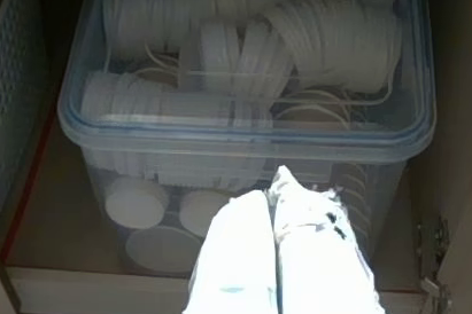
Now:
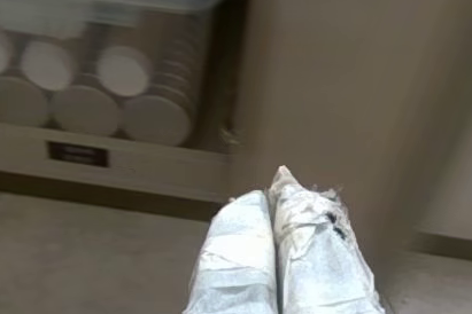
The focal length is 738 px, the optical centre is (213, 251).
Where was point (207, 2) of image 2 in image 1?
[410, 153]
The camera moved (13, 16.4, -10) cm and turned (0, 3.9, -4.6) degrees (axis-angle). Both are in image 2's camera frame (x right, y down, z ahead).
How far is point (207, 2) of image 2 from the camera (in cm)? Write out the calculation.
In image 1: (410, 153)
Lens distortion: small
Corrected for the turn = (410, 153) rotated by (0, -3.9, 4.6) degrees = (364, 168)
Parallax in y = 168 - 2 = 166 px
Pixels from centre = 168 - 251 = -83 px
Depth = (focal length * move down - pixels from centre * move ahead) / parallax = (738 * 16.4 - (-83) * (-10)) / 166 = (12103.2 - 830) / 166 = 11273.2 / 166 = 67.9 cm
